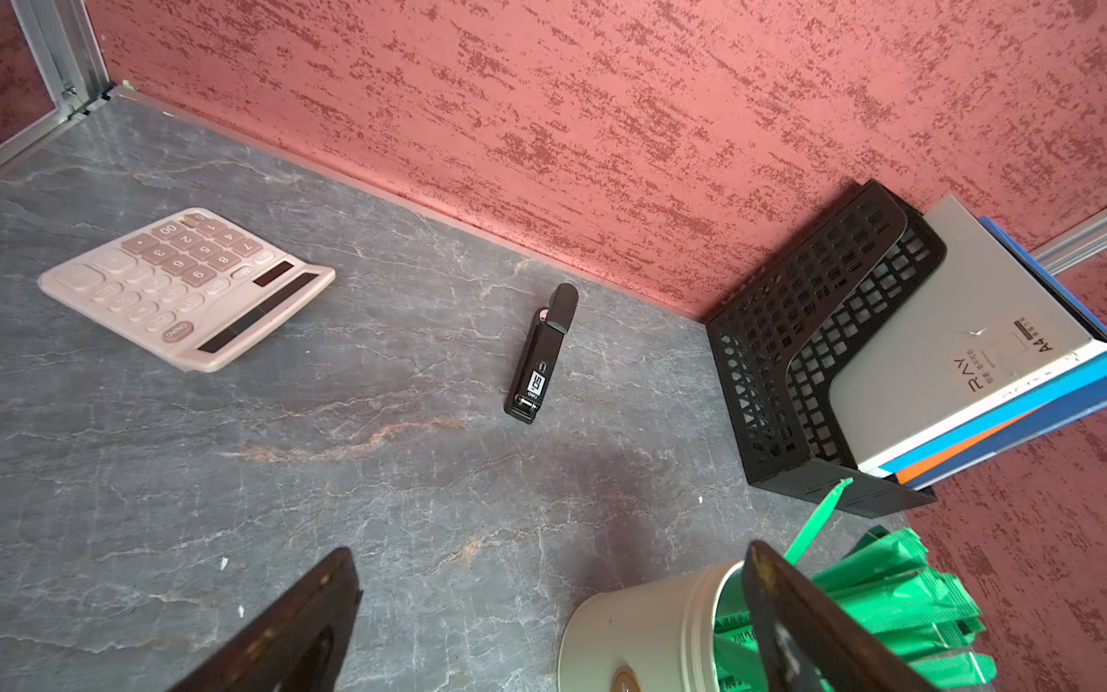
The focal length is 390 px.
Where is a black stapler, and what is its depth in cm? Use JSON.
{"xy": [551, 320], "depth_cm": 40.8}
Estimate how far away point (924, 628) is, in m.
0.188
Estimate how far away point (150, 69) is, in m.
0.395
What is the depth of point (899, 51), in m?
0.384
